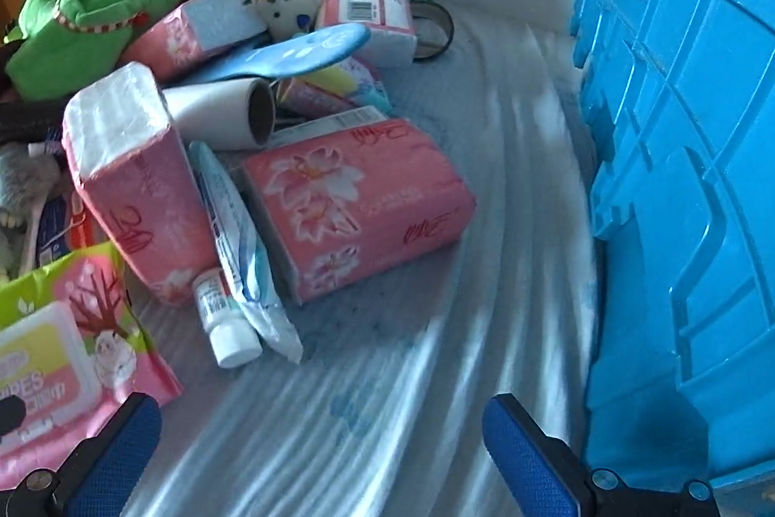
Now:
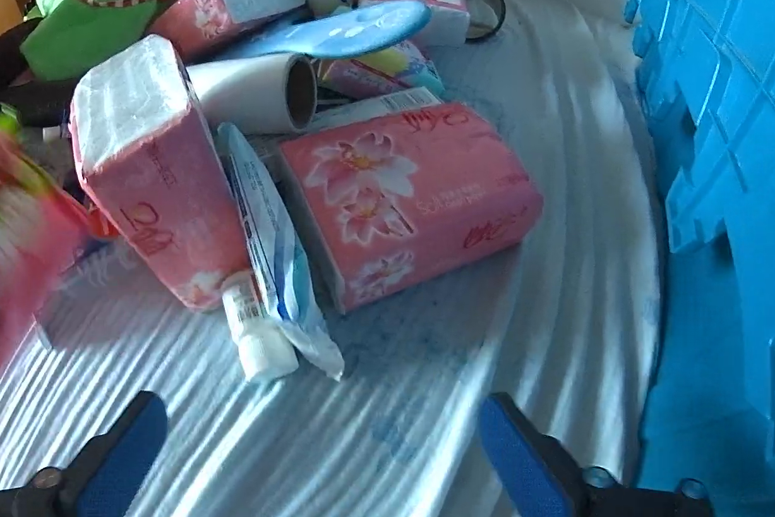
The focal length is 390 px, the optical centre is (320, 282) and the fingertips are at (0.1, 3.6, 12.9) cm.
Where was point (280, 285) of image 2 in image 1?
[244, 274]
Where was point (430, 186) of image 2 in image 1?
[373, 190]
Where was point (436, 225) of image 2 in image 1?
[378, 224]
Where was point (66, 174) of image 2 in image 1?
[51, 186]
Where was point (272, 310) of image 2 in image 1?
[238, 297]
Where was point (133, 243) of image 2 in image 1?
[118, 243]
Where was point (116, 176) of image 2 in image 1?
[108, 182]
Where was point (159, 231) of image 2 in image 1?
[141, 231]
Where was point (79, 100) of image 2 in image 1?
[71, 118]
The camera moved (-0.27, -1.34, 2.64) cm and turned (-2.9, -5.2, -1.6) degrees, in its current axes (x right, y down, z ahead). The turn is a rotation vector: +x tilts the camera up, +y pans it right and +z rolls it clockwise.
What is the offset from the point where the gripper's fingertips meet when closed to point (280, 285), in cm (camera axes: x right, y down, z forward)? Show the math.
In image 1: (244, 274)
Lens distortion: small
With the camera's turn undone = (244, 274) rotated by (2.9, 5.2, 1.6) degrees = (281, 253)
Disparity in y = 253 − 285 = -32 px
Pixels from centre = 253 − 282 = -29 px
Depth = (focal length × move down − pixels from centre × move ahead) / disparity = (390 × (-1.34) − (-29) × 2.64) / (-32) = (-522.6 − (-76.56)) / (-32) = -446.04 / (-32) = 13.9 cm
Right of the camera = (x − centre x) × depth / focal length = (280 − 320) × 13.9 / 390 = -1.4 cm
Down from the camera = (y − centre y) × depth / focal length = (285 − 282) × 13.9 / 390 = 0.1 cm
Offset = (right, down, depth) − fingertips = (-1.4, 0.1, 13.9) − (0.1, 3.6, 12.9) = (-1.5, -3.5, 1.0) cm
If I closed now, would that point be between the fingertips? no
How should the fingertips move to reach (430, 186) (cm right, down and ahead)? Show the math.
In image 1: (373, 190)
Lens distortion: too large to triangulate
Depth by eye ≈ 16.6 cm
Right of the camera ≈ 4.9 cm
Down from the camera ≈ -4.3 cm
Offset = (right, down, depth) − fingertips = (4.9, -4.3, 16.6) − (0.1, 3.6, 12.9) = (4.8, -7.9, 3.7) cm
If I closed now, would that point be between the fingertips? no
